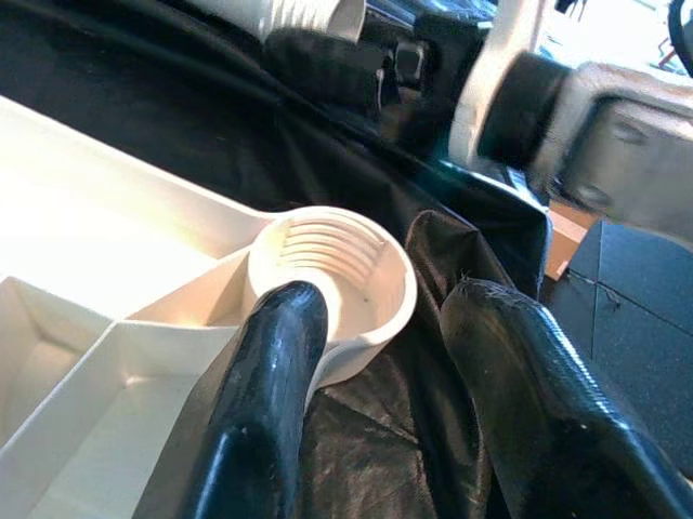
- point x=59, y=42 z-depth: 18.9 centimeters
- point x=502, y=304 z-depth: 8.0 centimeters
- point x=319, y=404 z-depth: 13.2 centimeters
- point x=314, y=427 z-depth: 12.7 centimeters
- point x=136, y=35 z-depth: 19.6 centimeters
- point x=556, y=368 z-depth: 6.3 centimeters
